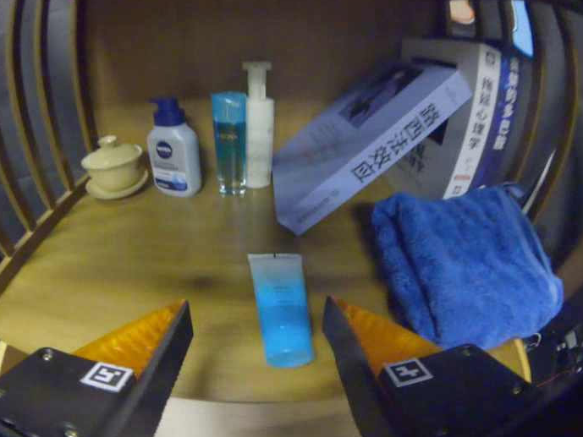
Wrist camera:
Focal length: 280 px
Hey, which is nearer the camera, the folded blue towel @ 464,267 or the wooden countertop @ 134,259? Tell me briefly. The folded blue towel is closer to the camera.
What distance separates the lidded tea cup @ 114,166 from the camera? Tell me briefly. The depth is 11.3 inches.
How far away does the blue tube @ 282,308 sit from the point where this was shot? Tell me briefly. Around 7.2 inches.
Is point 262,368 more distant from the camera than 9 inches? Return a boolean. False
